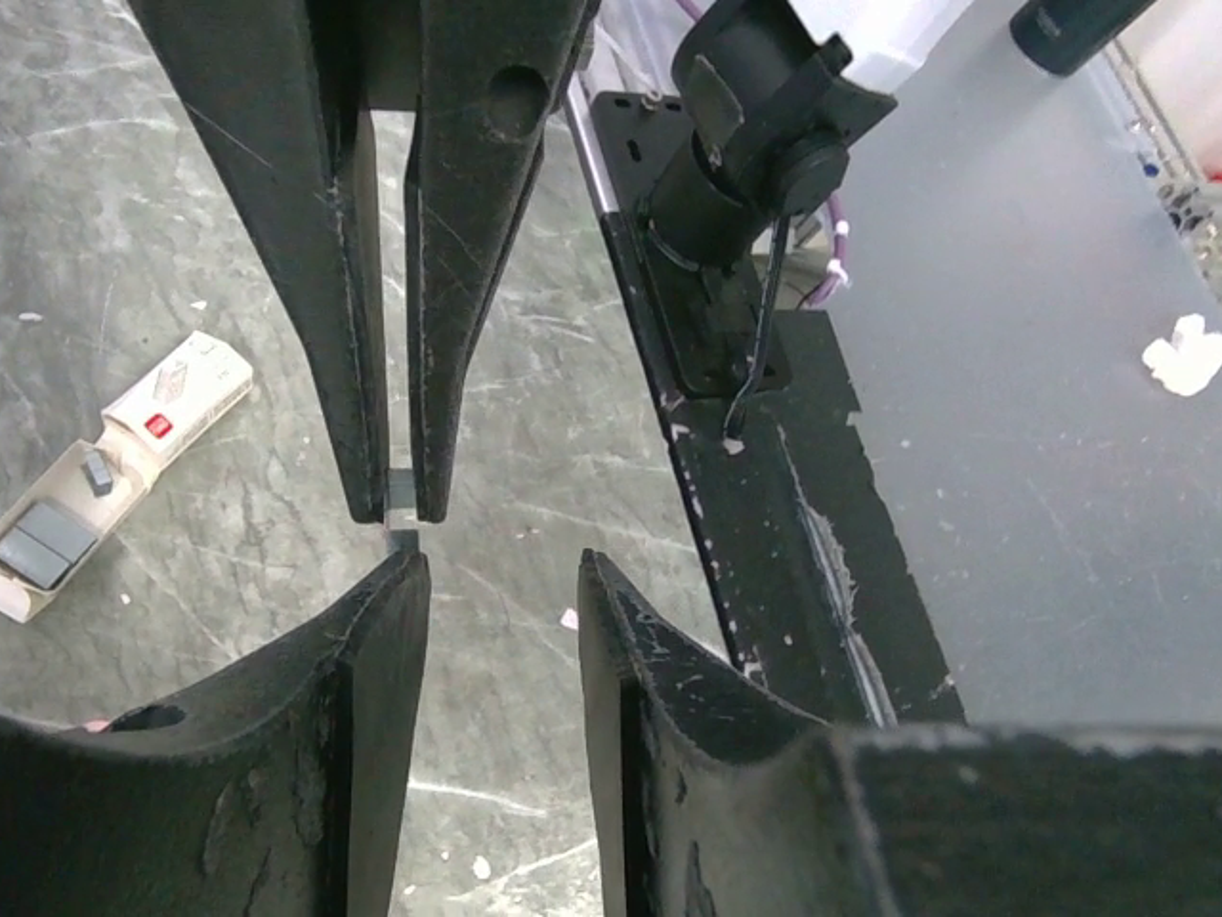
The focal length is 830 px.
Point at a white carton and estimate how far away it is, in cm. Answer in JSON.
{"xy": [180, 400], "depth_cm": 32.8}
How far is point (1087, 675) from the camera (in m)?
0.444
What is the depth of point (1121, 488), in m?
0.509
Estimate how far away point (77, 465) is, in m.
0.323
